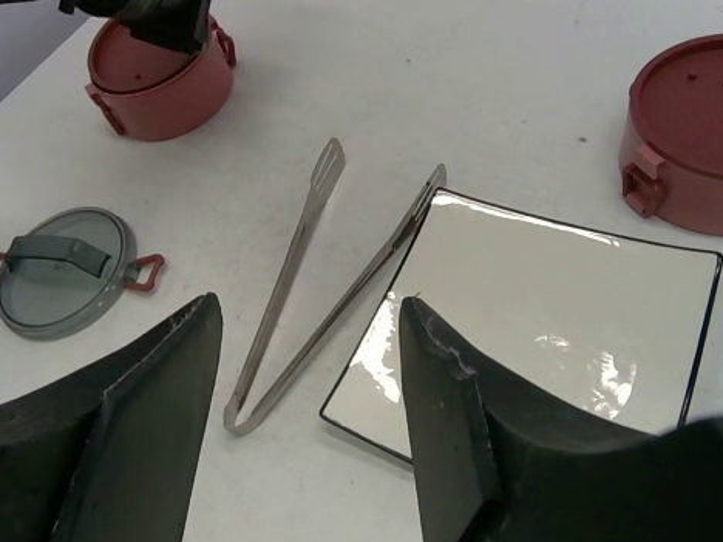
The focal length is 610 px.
farther of the spot at (461, 65) and the spot at (535, 260):
spot at (461, 65)
the spot at (212, 354) to the spot at (37, 269) dist (cm):
50.8
lens-to-spot at (212, 354) distance (cm):
14.1
shallower of the spot at (269, 130) and the spot at (606, 467):
spot at (606, 467)
viewer distance to the spot at (37, 269) (cm):
56.6
